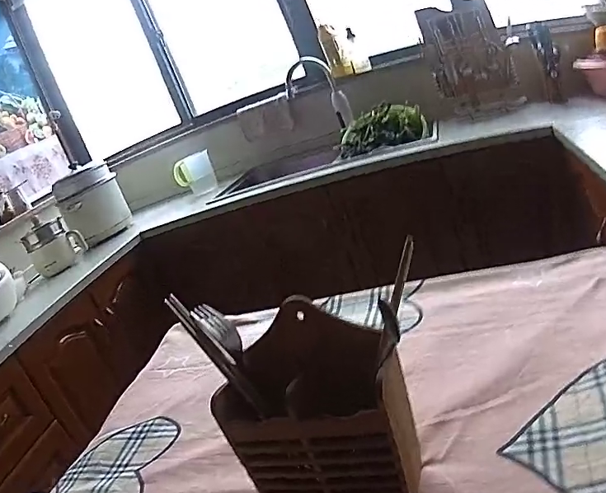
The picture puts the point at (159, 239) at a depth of 1.80 m.
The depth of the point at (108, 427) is 0.67 m.
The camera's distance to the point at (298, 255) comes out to 1.69 m.
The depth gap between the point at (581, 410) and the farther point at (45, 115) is 2.01 m.
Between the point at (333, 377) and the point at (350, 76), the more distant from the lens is the point at (350, 76).
